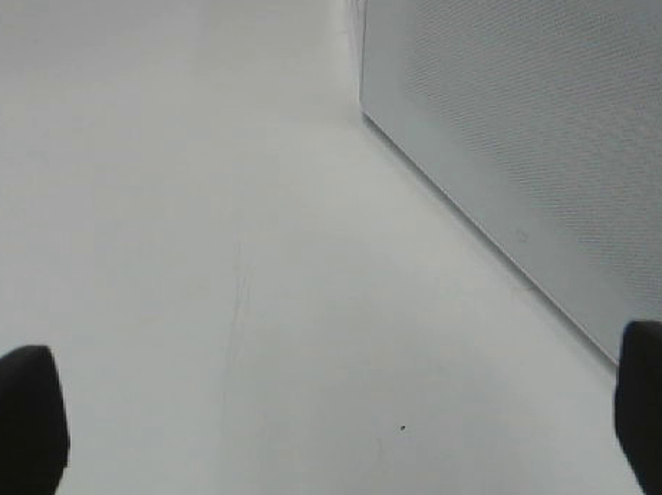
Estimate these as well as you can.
[request] Point the gripper at the white microwave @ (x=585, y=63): going by the camera picture, up or down?
[reply] up
[request] Tell me if the white microwave is further right than the fingers.
[reply] yep
[request] Advance the TCP 0.4m along its approach direction: would it remain short of the white microwave?
[reply] nope
